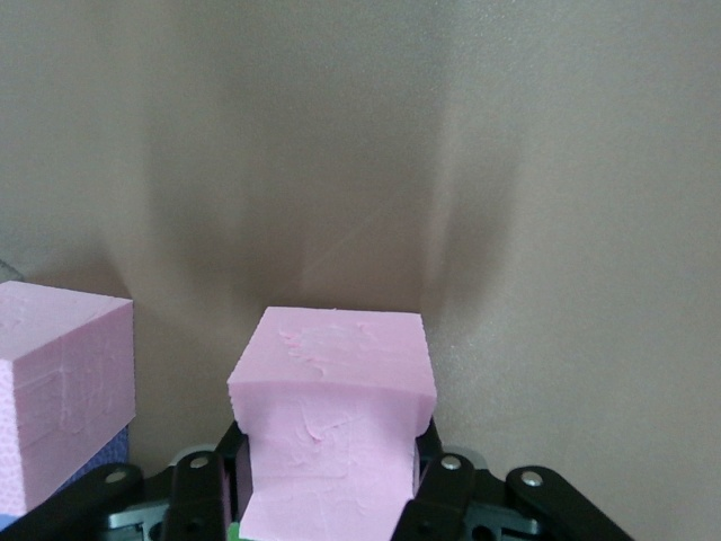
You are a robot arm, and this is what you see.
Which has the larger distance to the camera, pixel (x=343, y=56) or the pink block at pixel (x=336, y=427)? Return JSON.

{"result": "pixel (x=343, y=56)"}

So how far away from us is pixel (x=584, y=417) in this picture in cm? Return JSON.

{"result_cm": 18.6}

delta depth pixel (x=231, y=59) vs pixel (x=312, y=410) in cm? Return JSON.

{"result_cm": 3.8}

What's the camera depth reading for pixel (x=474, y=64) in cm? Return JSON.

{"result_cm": 15.7}

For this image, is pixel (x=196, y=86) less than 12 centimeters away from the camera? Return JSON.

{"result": false}

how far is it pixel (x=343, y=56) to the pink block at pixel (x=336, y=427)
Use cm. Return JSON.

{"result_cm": 12.9}

